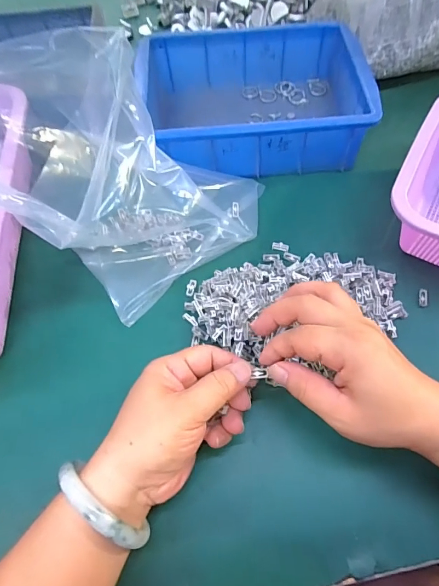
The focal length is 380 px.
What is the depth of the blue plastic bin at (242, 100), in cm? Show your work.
Edge pixels: (146, 107), (379, 89)
True size ~ 26.6 cm
Size in pixels = sqrt((379 - 146)**2 + (107 - 89)**2) = 234 px
Distance = focal length * true size / size in pixels = 380 * 26.6 / 234 = 43.2 cm
